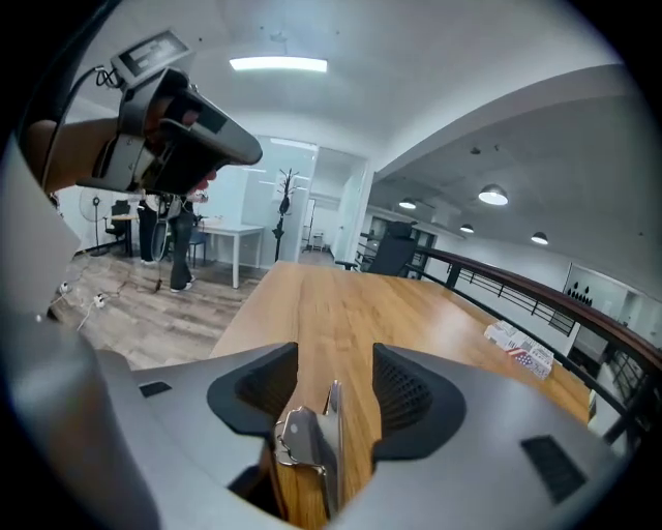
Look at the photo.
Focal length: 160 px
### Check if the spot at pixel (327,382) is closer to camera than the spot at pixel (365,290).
yes

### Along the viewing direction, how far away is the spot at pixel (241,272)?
290 cm

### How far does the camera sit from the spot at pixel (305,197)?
299 cm

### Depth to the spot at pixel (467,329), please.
43 cm

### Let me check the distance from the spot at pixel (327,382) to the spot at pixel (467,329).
51 cm

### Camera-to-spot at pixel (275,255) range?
297 cm

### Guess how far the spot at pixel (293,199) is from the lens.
297 cm

